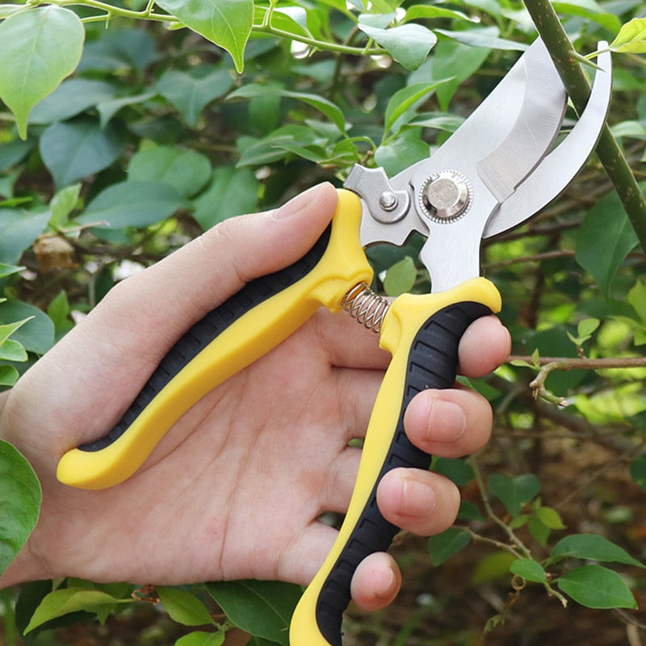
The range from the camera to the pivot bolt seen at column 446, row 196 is 36.7 cm.
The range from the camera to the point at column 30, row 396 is 38.7 cm.
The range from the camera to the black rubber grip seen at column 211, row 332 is 37.4 cm.
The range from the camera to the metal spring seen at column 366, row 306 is 36.8 cm.
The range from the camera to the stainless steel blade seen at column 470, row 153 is 36.9 cm.
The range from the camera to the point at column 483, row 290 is 34.9 cm.
